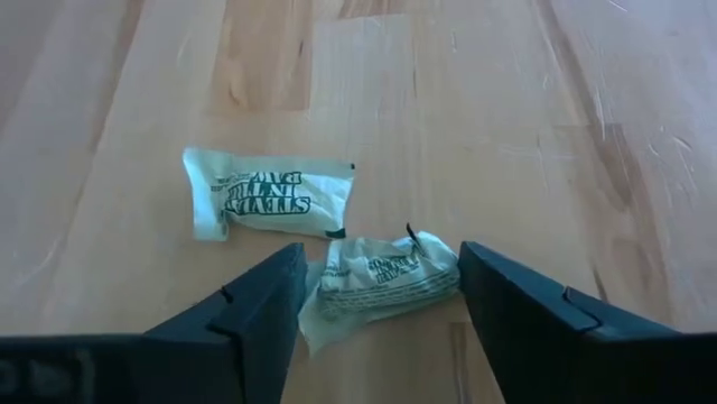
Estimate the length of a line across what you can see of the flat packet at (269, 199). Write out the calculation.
Real span ≈ 5.2 cm
Opposite edges: (193, 193), (345, 206)
Apparent span = √((345 − 193)² + (206 − 193)²) = 153 px
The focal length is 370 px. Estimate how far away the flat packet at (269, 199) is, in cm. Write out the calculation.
Depth = focal length × real span ÷ apparent span = 370 × 5.2 ÷ 153 = 12.6 cm
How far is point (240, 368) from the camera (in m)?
0.061
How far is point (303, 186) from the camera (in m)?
0.116
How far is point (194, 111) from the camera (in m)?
0.144
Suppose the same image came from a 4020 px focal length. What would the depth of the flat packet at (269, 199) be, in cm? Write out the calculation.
Depth = focal length × real span ÷ apparent span = 4020 × 5.2 ÷ 153 = 136.6 cm
